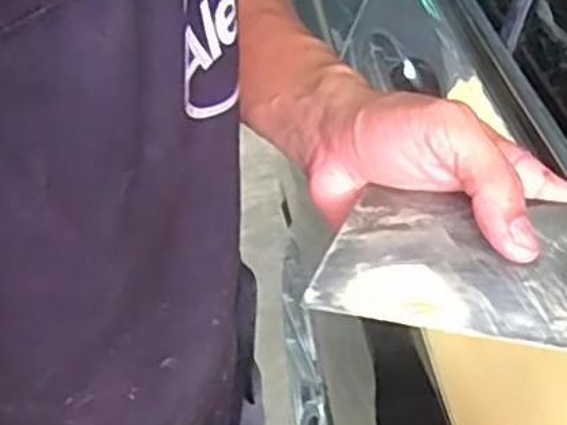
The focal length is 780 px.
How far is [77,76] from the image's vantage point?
0.867 ft

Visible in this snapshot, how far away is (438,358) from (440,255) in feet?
0.750

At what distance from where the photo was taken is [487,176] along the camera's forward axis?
318 mm

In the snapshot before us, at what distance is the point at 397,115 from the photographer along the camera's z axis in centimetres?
33.8

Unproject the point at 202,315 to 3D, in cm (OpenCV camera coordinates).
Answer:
(-4.2, 5.4, 41.4)

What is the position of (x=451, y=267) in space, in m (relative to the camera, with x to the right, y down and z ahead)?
(0.070, 0.023, 0.321)

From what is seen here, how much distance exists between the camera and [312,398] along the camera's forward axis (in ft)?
4.412

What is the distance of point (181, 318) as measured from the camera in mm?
403

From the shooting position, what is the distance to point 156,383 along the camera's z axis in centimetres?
41.5

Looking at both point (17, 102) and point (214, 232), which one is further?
point (214, 232)

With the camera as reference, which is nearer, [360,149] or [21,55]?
[21,55]

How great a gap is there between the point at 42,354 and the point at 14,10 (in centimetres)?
13.5

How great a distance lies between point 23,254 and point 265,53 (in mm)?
204

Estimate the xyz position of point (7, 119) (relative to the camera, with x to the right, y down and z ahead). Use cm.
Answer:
(-8.4, -2.8, 24.4)

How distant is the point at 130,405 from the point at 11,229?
0.572ft

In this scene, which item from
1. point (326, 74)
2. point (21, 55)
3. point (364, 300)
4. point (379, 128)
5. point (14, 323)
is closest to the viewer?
point (21, 55)

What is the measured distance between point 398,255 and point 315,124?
0.304 feet

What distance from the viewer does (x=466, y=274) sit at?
31.8 cm

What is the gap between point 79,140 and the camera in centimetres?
27.1

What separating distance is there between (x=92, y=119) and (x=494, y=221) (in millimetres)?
161

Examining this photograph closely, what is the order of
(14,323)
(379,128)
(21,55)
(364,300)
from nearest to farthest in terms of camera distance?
(21,55), (14,323), (364,300), (379,128)

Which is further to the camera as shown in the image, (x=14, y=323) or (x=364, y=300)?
(x=364, y=300)

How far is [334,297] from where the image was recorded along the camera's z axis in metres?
0.314
